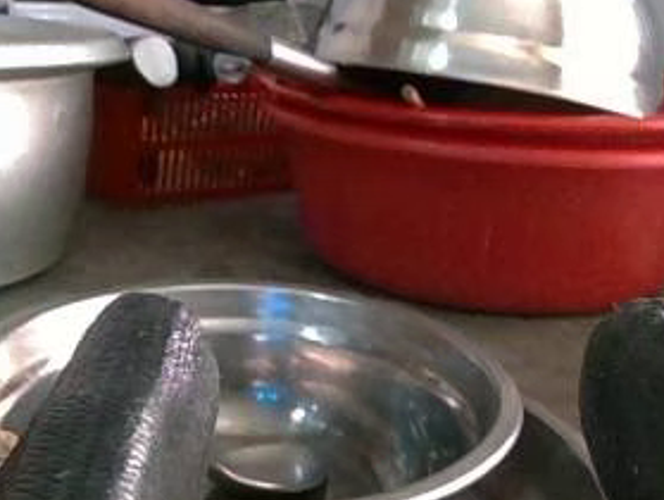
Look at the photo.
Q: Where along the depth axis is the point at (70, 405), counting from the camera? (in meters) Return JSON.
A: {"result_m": 0.074}
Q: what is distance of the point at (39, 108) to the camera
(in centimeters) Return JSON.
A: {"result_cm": 44.4}
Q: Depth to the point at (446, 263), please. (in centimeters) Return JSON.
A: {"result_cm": 48.3}
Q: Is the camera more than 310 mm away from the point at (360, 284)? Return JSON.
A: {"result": true}
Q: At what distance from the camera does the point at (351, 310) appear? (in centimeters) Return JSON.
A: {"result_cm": 32.8}
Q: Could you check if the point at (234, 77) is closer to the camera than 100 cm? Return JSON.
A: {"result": true}
